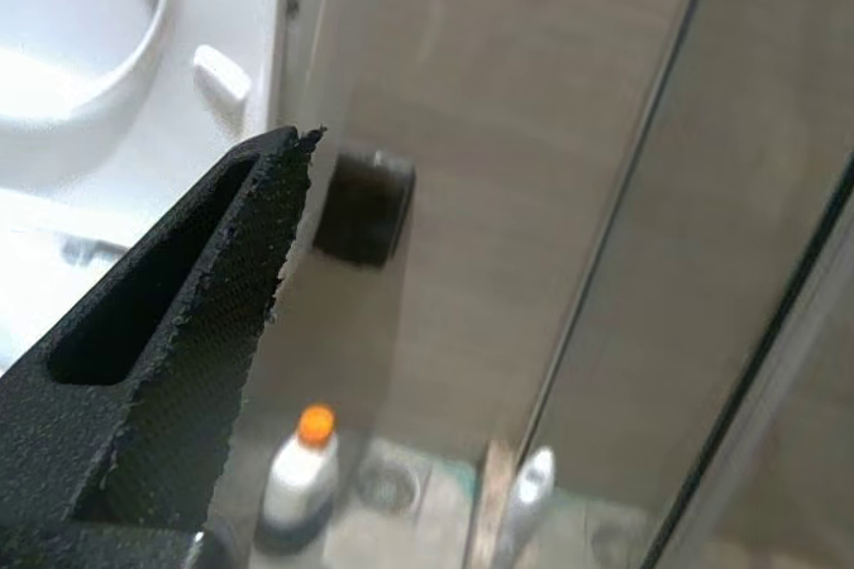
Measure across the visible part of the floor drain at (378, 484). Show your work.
Real size ≈ 8.3 cm
Edge pixels: (356, 477), (417, 497)
Size in the image = √((417 - 356)² + (497 - 477)²) = 64 px
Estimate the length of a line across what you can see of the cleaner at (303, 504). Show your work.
Real size ≈ 6.5 cm
Edge pixels: (262, 501), (331, 506)
Size in the image = √((331 - 262)² + (506 - 501)²) = 69 px
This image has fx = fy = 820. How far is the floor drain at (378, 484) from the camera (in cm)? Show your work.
Depth = focal length × real size / size in the image = 820 × 8.3 / 64 = 106.3 cm
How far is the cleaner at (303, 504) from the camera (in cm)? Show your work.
Depth = focal length × real size / size in the image = 820 × 6.5 / 69 = 77.2 cm
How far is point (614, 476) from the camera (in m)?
1.067
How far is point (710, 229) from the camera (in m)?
0.917
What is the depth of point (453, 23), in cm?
85.7
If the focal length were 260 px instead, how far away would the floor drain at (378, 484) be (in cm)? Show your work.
Depth = focal length × real size / size in the image = 260 × 8.3 / 64 = 33.7 cm
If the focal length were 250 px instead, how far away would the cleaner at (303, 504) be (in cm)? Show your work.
Depth = focal length × real size / size in the image = 250 × 6.5 / 69 = 23.6 cm
